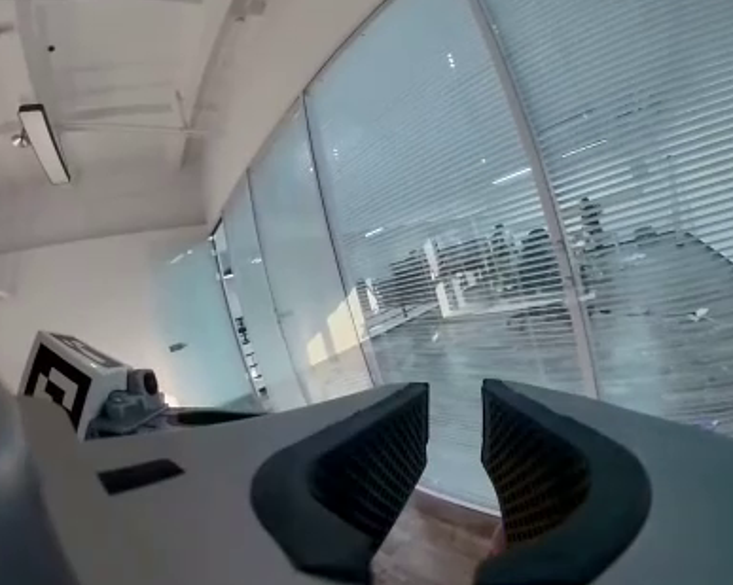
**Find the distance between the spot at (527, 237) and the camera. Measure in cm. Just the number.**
74.3

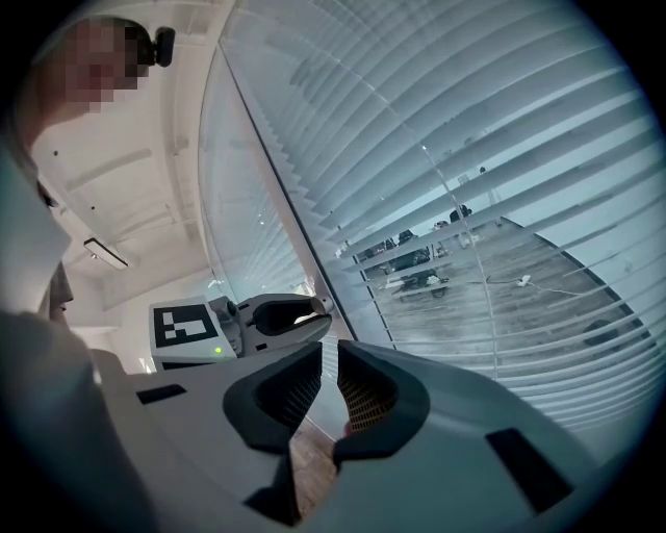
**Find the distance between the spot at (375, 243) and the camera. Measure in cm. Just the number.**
18.2

